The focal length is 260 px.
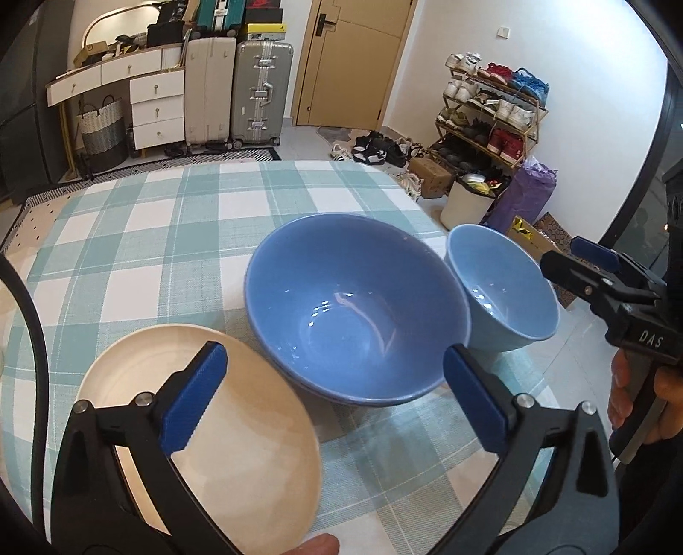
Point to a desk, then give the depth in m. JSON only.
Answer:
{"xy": [129, 238], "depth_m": 0.325}

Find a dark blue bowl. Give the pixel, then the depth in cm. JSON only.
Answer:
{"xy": [355, 312], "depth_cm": 31.1}

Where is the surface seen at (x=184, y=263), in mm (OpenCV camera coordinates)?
(-213, -9, 323)

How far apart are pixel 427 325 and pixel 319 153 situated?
2161mm

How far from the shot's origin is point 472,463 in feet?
0.686

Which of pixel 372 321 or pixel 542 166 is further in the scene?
pixel 542 166

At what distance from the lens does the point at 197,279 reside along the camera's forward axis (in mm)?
310

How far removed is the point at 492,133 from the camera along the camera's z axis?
1.568m

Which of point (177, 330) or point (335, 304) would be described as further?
point (335, 304)

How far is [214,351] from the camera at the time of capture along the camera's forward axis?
0.093 meters

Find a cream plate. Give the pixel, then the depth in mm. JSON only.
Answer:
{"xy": [239, 447], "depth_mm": 183}

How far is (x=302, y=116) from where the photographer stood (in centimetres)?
252.5

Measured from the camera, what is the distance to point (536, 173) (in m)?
1.254

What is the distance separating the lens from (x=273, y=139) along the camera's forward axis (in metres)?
1.997

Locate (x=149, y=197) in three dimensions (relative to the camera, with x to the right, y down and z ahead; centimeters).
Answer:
(-37.1, -14.5, 40.6)

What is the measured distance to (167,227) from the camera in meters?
0.362

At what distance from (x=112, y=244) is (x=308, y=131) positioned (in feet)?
8.671

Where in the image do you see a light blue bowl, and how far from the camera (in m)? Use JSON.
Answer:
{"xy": [500, 290], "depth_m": 0.380}

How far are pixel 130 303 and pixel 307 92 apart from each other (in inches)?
111.62

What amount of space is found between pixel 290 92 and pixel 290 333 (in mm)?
2842

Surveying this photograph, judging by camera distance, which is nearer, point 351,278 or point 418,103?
point 351,278
